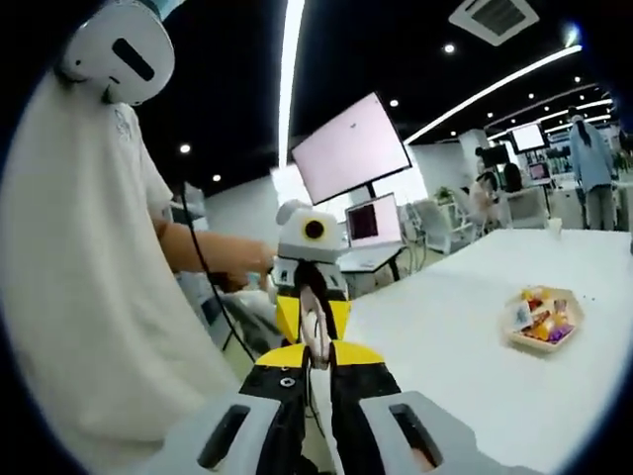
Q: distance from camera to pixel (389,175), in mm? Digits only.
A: 793
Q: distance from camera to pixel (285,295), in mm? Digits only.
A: 191
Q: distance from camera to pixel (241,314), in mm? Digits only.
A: 1017
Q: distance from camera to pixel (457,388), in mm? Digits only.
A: 224
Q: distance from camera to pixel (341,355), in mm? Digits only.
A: 90
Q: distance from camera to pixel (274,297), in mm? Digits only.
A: 206
